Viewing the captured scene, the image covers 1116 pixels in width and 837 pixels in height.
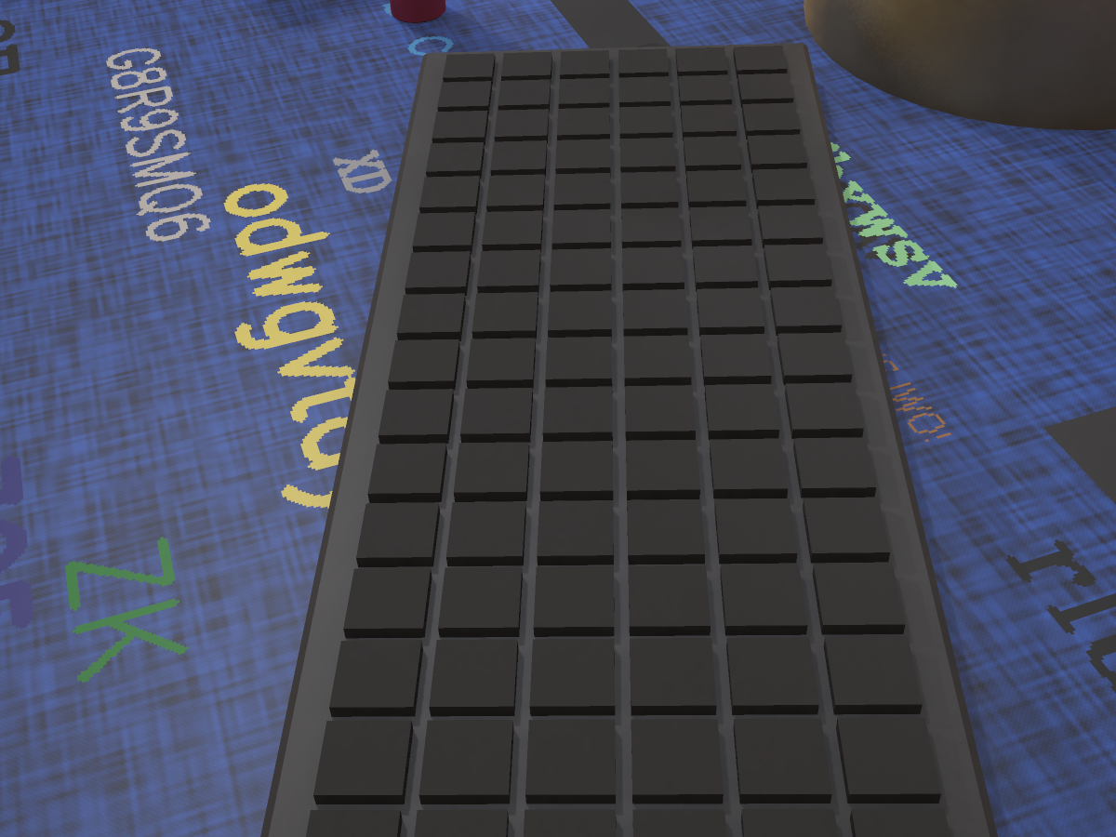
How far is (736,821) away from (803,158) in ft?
0.715

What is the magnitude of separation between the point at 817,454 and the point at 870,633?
0.161 feet

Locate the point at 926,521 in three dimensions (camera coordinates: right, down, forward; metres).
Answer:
(0.084, 0.023, 0.310)

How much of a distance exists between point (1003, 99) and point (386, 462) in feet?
0.807

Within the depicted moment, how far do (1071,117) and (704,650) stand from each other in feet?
0.839

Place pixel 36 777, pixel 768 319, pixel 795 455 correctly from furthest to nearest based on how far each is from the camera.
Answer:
pixel 768 319 > pixel 795 455 > pixel 36 777

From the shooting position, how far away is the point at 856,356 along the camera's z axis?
0.332m

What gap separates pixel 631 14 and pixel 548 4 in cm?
3.3

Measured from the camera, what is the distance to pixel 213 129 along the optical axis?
456 millimetres

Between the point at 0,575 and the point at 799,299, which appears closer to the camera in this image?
the point at 0,575

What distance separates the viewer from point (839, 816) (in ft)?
0.785

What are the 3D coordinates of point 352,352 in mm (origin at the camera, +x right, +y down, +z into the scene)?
(-55, -18, 364)

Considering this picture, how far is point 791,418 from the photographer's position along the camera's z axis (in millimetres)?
312

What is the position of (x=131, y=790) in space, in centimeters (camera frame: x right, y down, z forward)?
(-8.3, 7.3, 26.5)

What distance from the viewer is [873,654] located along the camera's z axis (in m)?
0.261

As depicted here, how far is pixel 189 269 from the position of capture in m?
0.396

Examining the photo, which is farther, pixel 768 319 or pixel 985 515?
pixel 768 319

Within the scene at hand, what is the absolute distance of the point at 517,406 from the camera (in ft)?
1.048

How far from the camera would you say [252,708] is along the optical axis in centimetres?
27.9

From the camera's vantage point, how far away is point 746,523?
28.8 cm

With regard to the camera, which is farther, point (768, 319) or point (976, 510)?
point (768, 319)

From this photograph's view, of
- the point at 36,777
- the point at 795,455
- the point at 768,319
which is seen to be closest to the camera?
the point at 36,777

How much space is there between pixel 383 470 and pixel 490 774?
8.4cm
